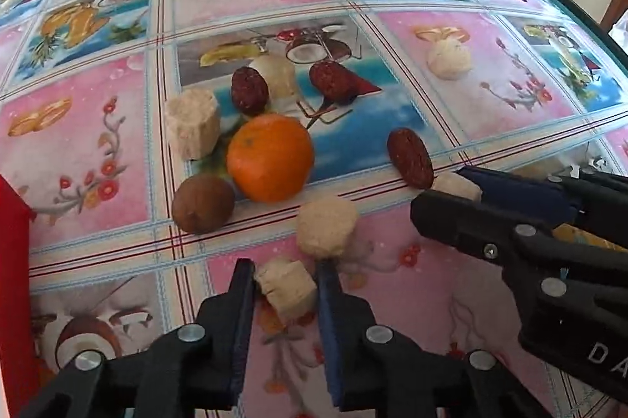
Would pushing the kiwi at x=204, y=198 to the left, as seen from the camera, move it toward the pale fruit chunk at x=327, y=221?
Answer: No
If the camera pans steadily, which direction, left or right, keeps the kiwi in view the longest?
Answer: Left
